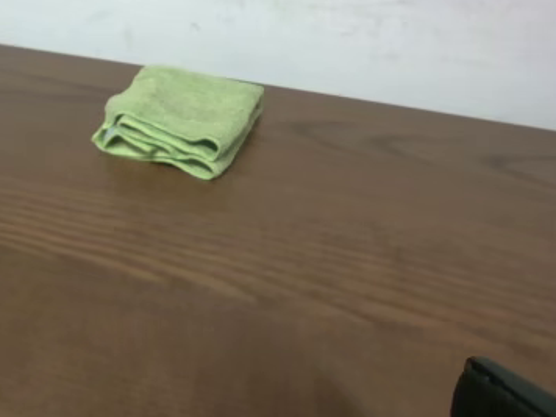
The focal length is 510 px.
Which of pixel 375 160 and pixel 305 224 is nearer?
pixel 305 224

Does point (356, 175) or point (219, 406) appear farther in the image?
point (356, 175)

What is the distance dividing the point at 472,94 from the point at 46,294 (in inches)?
20.58

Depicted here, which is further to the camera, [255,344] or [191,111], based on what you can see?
[191,111]

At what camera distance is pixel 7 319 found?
0.285 m

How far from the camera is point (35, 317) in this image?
0.290m

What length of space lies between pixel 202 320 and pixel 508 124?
1.507ft

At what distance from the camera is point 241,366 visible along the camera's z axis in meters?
0.288

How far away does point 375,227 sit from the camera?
0.412 meters

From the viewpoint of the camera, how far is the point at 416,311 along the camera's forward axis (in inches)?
13.58

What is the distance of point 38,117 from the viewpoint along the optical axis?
0.479 metres

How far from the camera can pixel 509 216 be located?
17.77 inches

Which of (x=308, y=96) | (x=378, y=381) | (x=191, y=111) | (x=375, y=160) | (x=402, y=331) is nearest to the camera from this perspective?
(x=378, y=381)

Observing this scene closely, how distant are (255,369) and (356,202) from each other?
0.193m

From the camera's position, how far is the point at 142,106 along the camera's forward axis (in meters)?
0.448

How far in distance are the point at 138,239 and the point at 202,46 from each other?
0.353m

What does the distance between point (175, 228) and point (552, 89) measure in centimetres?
47.2

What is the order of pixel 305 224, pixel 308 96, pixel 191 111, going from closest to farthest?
1. pixel 305 224
2. pixel 191 111
3. pixel 308 96

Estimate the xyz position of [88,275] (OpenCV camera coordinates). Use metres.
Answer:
(-0.126, 0.045, 0.324)

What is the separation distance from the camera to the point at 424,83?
622 millimetres

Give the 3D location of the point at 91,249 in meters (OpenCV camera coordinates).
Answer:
(-0.131, 0.029, 0.343)

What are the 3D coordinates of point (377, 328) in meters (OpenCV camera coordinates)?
(0.061, 0.075, 0.327)

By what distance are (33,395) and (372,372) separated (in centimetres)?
18.7
